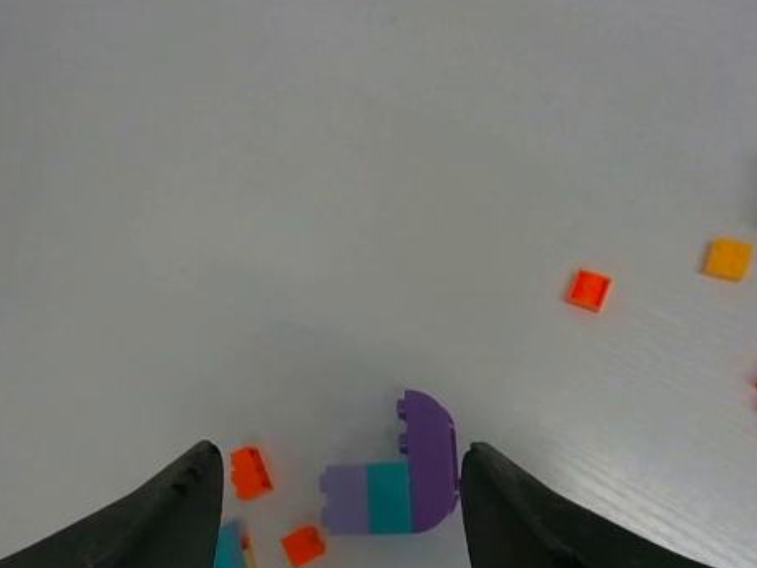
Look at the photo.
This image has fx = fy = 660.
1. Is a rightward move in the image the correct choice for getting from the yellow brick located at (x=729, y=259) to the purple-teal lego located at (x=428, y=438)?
No
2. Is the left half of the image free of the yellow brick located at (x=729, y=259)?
Yes
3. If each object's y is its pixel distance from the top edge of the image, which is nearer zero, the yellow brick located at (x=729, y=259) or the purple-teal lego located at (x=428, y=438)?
The yellow brick
